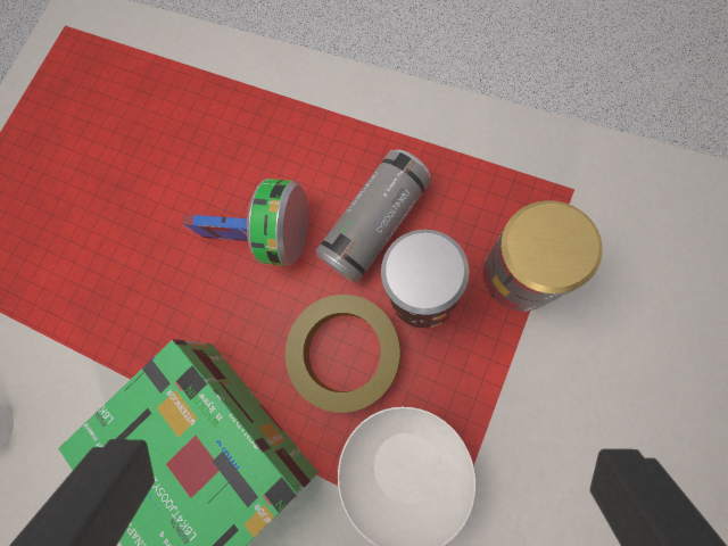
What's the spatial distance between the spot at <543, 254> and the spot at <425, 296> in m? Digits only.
0.095

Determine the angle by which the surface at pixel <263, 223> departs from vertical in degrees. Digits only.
70

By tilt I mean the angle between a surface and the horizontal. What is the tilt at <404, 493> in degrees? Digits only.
0

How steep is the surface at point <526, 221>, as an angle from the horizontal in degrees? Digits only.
0

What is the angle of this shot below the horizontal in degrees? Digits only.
76

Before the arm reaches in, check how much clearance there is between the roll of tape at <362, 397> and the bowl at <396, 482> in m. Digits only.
0.015

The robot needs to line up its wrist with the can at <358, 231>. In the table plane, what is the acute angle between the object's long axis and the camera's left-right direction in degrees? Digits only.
54

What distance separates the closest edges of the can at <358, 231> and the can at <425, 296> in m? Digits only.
0.025

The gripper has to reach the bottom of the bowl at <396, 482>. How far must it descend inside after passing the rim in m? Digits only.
0.040

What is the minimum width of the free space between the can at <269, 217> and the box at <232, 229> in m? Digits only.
0.004

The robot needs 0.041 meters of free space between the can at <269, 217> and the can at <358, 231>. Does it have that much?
no

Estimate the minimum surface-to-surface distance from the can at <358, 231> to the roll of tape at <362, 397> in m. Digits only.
0.013

